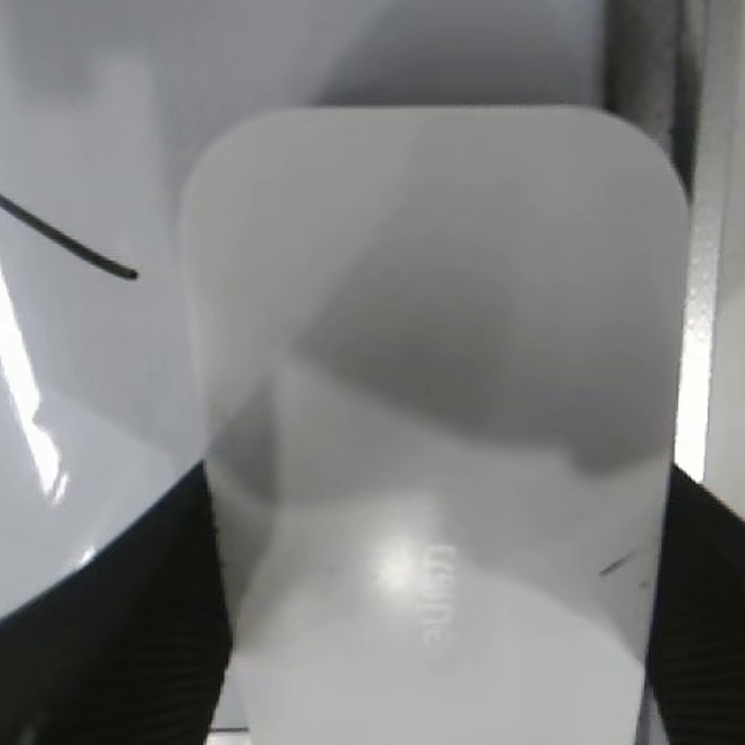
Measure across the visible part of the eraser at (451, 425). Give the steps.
Real span ≈ 5.7 cm
Edge pixels: (214, 425), (672, 425)
Span in pixels = 672 - 214 = 458 px
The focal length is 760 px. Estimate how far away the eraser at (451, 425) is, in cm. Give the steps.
Depth = focal length · real span / span in pixels = 760 · 5.7 / 458 = 9.5 cm
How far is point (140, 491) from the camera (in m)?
0.143
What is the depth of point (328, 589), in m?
0.103
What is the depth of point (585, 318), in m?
0.091
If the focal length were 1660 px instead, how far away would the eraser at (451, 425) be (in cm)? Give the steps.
Depth = focal length · real span / span in pixels = 1660 · 5.7 / 458 = 20.7 cm
